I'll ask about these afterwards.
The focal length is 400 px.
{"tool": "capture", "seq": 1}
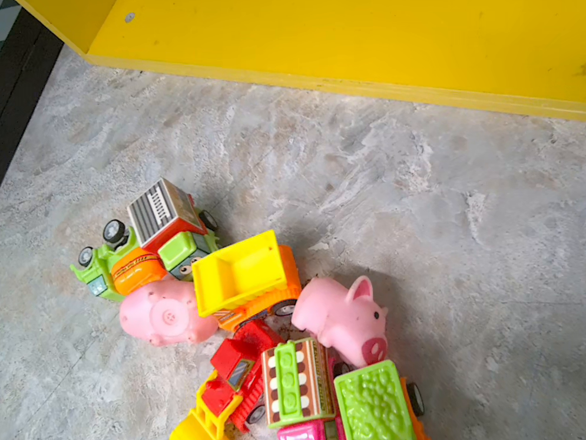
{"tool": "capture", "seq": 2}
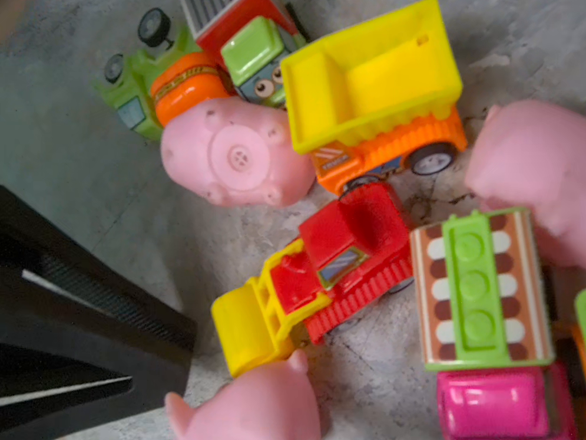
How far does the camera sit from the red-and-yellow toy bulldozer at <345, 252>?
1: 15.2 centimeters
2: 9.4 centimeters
2
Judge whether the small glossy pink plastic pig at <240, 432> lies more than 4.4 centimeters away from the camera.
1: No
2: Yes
2
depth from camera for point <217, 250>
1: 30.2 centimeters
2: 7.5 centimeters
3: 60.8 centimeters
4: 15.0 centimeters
4
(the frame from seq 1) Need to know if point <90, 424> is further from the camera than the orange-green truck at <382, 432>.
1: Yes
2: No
1
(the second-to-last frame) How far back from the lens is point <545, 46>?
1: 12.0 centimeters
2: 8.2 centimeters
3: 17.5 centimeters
3
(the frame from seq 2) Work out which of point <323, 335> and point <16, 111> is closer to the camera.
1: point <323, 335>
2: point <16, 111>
1
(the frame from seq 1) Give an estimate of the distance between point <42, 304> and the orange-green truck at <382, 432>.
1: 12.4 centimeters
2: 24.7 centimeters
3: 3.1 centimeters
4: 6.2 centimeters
2
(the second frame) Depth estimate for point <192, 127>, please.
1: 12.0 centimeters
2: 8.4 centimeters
1
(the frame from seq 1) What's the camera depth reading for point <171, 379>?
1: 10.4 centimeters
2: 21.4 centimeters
2
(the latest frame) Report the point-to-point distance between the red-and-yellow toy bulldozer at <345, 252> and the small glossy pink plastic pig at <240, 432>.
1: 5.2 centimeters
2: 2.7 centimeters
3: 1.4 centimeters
1
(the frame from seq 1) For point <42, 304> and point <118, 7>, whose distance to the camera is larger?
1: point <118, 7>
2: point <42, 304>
1
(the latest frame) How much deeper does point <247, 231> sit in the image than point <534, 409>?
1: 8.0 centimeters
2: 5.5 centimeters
1
